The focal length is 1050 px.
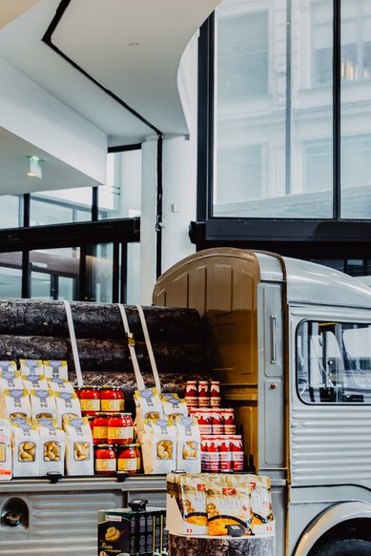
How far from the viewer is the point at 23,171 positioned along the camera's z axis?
37.8 feet

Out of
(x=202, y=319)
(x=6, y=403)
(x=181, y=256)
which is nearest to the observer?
(x=6, y=403)

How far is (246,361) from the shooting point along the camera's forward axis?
577 cm

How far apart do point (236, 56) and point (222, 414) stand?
20.1 ft

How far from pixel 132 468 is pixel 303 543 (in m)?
1.00

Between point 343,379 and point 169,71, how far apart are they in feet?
14.3

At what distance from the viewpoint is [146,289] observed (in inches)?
432

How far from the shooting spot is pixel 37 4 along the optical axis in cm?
784

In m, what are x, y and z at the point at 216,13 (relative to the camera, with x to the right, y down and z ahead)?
(0.34, -2.77, 11.16)

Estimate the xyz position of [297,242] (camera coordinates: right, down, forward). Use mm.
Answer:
(1121, -353, 10485)

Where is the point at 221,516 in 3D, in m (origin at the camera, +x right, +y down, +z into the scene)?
(0.13, 0.89, 3.85)

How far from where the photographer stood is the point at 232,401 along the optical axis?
19.3 feet

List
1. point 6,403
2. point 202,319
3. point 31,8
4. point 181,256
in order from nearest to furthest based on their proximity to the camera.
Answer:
1. point 6,403
2. point 202,319
3. point 31,8
4. point 181,256

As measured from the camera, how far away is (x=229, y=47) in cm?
1110

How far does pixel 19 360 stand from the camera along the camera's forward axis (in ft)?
18.9

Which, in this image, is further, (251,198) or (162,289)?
(251,198)

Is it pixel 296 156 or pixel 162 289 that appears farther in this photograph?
pixel 296 156

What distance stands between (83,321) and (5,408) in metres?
0.93

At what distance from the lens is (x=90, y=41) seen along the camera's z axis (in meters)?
8.95

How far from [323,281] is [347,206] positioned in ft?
15.8

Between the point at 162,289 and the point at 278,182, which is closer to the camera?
the point at 162,289

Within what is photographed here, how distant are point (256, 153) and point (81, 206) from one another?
2.58 m

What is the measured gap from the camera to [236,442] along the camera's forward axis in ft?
18.5
